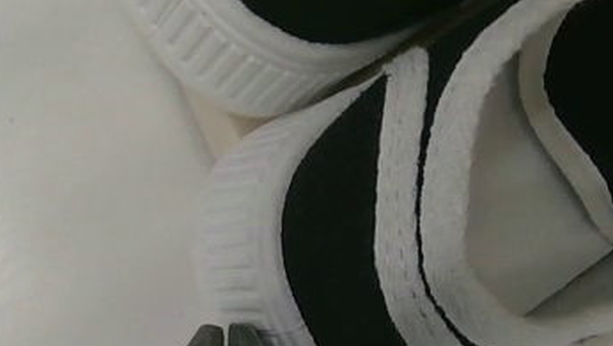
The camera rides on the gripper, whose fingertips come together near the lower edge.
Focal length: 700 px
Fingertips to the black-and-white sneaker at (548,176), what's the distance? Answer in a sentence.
The gap between the jaw tips and the black-and-white sneaker at (548,176) is about 3.5 inches.
